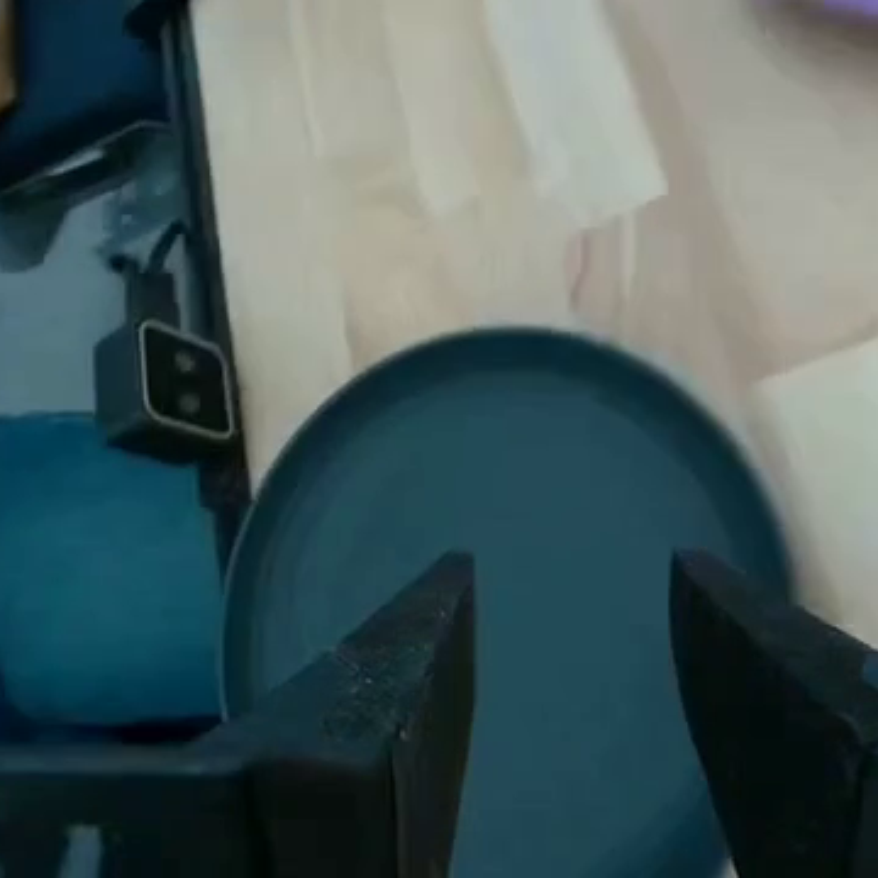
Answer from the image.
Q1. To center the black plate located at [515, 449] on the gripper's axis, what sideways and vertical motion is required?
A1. 8 millimeters left / 42 millimeters down

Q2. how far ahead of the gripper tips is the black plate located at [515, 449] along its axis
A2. about 162 millimeters

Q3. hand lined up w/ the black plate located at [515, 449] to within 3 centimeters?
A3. no

